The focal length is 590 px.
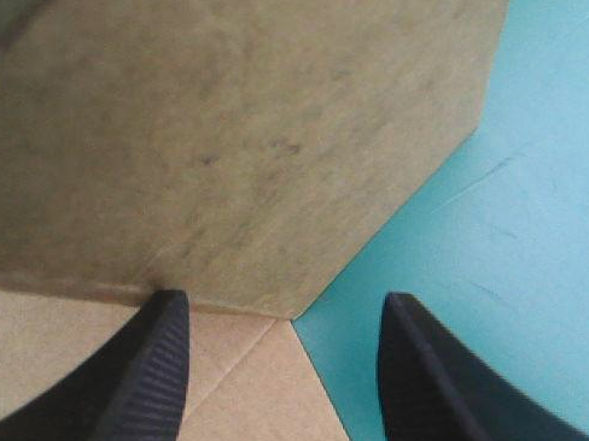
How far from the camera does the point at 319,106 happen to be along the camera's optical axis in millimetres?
110

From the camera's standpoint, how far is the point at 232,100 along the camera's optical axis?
88mm

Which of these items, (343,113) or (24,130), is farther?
(343,113)

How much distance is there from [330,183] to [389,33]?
4.7 centimetres

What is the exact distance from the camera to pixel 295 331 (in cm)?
22.4

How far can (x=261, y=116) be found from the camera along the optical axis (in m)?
0.097

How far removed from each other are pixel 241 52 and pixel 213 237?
0.049 meters

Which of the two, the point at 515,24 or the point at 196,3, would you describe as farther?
the point at 515,24

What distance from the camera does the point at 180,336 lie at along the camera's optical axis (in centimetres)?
11.3

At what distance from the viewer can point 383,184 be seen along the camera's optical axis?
182mm

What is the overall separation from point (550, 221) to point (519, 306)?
0.103ft

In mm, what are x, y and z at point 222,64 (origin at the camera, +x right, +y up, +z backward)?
(-10, 21, -80)

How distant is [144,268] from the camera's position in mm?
109

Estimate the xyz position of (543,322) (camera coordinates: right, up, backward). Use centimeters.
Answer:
(8.3, -3.4, -20.7)

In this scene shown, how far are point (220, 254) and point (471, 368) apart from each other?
0.192ft

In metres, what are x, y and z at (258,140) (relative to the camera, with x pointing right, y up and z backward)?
(-0.006, 0.014, -0.103)

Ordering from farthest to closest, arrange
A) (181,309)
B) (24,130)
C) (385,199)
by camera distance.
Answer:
(385,199)
(181,309)
(24,130)

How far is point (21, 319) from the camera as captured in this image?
9.89 inches

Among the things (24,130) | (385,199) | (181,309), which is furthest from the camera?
(385,199)

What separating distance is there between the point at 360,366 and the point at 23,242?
15.8 cm

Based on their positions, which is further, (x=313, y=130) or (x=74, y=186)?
(x=313, y=130)

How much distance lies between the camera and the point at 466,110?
0.622ft

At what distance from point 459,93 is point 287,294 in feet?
0.269
